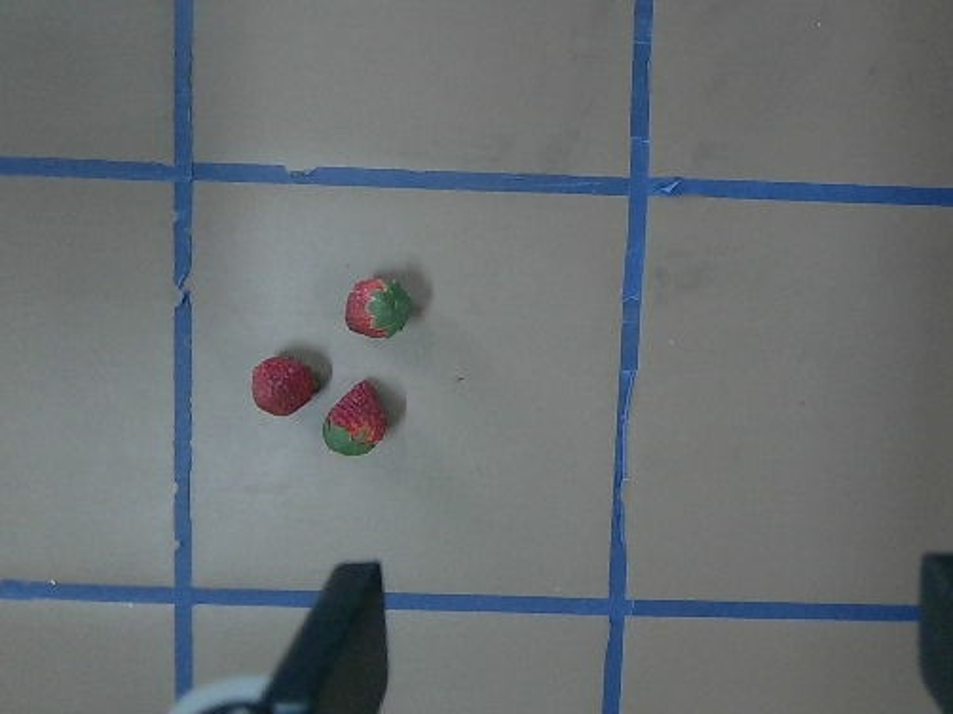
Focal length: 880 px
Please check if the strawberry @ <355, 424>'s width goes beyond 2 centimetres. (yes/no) yes
